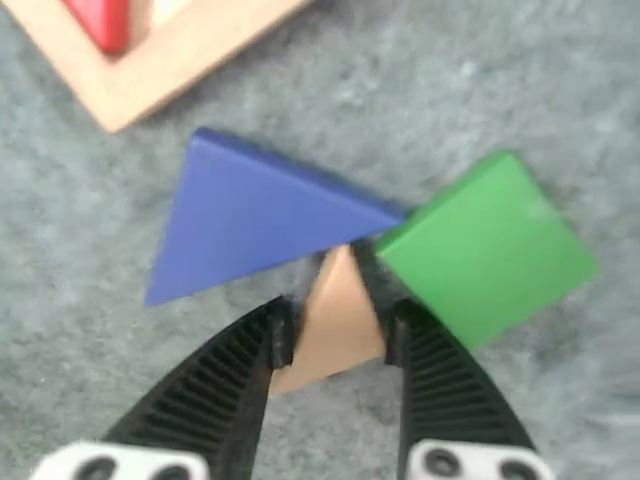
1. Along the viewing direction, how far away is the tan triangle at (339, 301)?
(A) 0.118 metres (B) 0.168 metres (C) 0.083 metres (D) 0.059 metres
A
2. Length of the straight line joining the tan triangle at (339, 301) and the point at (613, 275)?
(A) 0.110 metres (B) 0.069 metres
B
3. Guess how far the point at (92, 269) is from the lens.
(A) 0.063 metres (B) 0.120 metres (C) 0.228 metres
B
